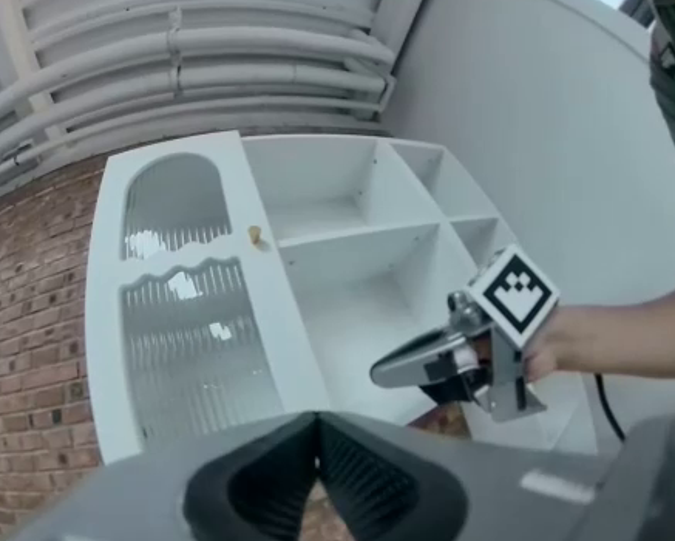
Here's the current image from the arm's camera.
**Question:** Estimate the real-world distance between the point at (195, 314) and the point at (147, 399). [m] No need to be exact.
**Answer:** 0.13

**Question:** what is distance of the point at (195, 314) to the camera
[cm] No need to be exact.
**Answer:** 28

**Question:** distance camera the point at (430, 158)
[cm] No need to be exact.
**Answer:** 79

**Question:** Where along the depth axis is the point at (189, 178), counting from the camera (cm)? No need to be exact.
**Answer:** 39

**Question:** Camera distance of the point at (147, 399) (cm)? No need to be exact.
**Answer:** 20

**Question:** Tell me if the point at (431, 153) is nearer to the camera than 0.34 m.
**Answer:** No

